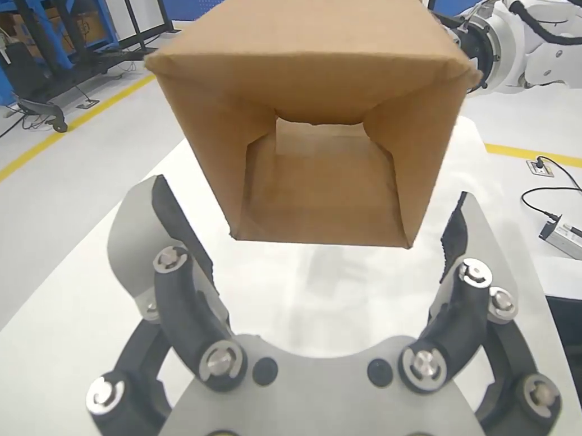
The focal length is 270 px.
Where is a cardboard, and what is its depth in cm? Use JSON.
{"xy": [360, 72], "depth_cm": 5.9}
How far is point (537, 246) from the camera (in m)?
1.091
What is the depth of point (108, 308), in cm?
27.9
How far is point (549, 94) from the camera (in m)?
2.167
